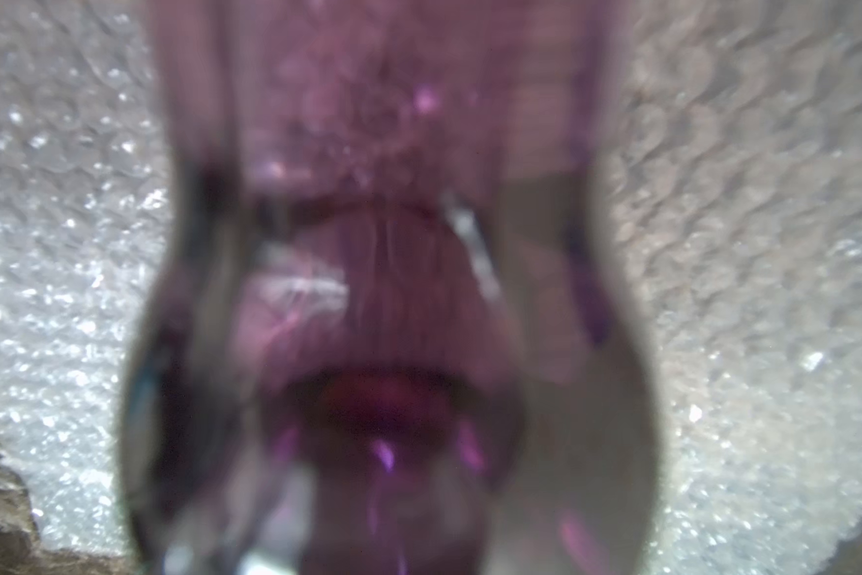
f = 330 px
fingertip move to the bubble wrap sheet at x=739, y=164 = 7.5 cm right / 7.7 cm up / 1.4 cm forward.
